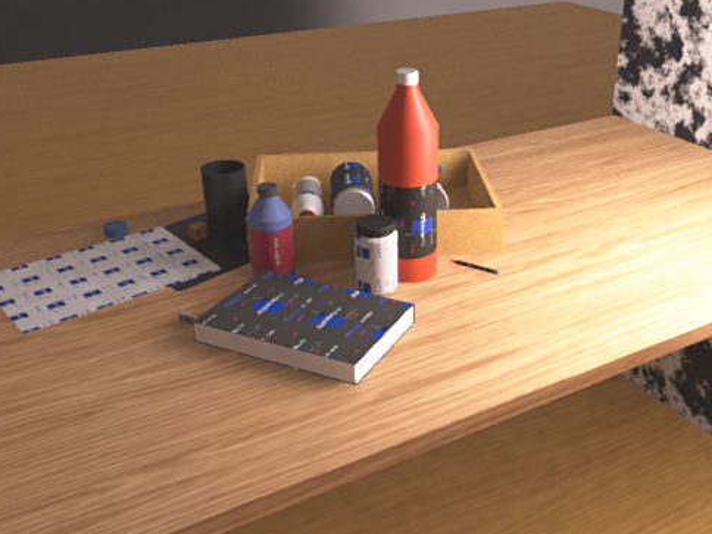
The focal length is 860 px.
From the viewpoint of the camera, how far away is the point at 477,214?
4.432ft

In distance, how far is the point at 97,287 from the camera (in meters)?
1.323

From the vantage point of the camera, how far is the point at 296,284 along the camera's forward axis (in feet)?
4.084

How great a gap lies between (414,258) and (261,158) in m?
0.443

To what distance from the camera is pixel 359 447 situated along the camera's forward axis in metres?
0.960

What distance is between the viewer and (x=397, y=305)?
1181mm

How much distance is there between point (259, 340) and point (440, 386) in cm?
24.0

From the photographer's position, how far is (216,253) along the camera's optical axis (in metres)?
1.414

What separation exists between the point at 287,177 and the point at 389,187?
0.418 meters

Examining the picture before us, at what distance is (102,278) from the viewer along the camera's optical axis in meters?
1.348

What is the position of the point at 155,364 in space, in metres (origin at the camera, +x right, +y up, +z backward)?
(-0.255, -0.124, -1.131)

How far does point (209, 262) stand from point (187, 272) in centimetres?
4.4

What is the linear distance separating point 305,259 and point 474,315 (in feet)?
1.008

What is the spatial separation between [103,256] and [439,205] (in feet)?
1.815

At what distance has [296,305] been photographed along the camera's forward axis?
1.191 meters

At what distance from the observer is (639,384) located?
7.178 ft

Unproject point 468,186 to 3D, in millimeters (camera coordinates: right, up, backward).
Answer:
(213, 154, -1629)

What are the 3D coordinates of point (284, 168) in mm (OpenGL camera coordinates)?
(-130, 182, -1612)
